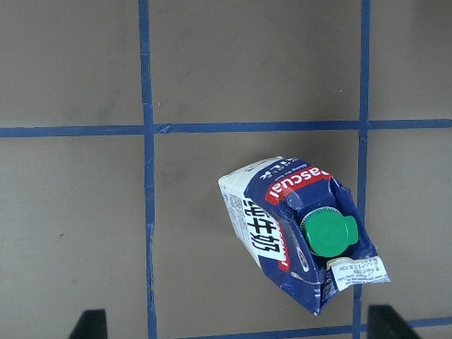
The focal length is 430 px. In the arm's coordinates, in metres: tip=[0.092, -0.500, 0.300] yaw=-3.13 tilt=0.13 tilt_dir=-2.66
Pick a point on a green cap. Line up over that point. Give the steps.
Green cap: pixel (328, 230)
Going straight down, the gripper lands at: (182, 201)
Offset right in the picture ≈ 0.085 m
Offset up in the picture ≈ 0.004 m
Picture right, in the arm's axes = (cos(yaw), sin(yaw)) = (cos(-3.13), sin(-3.13)) = (-1.000, -0.012)
Picture up, in the arm's axes = (-sin(yaw), cos(yaw)) = (0.012, -1.000)
Move = offset right × picture right + offset up × picture up = 0.085 × (-1.000, -0.012) + 0.004 × (0.012, -1.000) = (-0.085, -0.005) m
New position = tip + move = (0.092, -0.500) + (-0.085, -0.005) = (0.007, -0.505) m
Length of the move = √((-0.085)² + (-0.005)²) = 0.085 m
Already lined up (within 0.02 m)? 0.085 ≥ 0.02, so no
